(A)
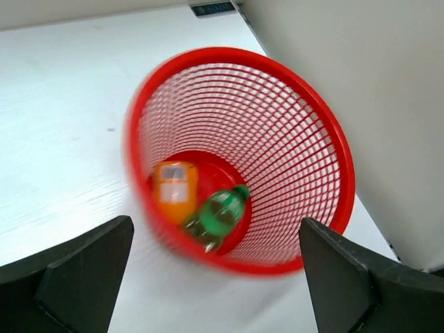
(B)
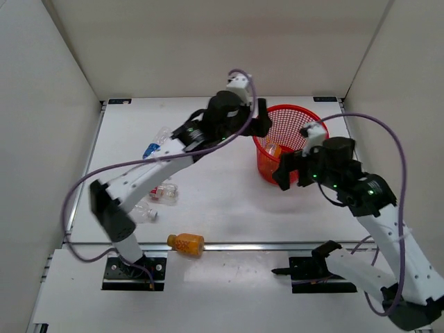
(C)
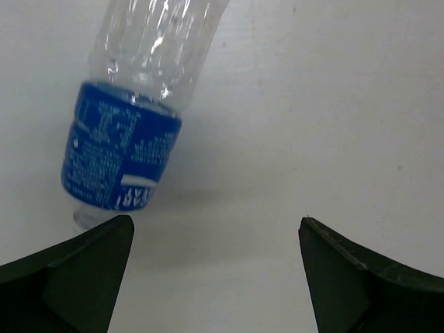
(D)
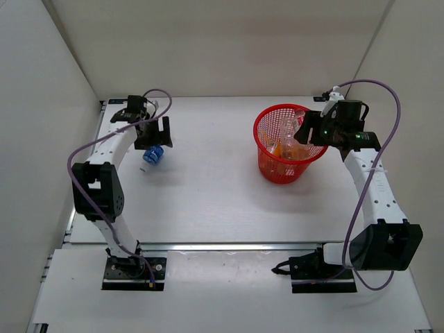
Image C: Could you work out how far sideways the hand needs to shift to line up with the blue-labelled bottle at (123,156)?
left 0.053 meters
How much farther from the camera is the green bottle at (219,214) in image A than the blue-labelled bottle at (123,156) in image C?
0.251 meters
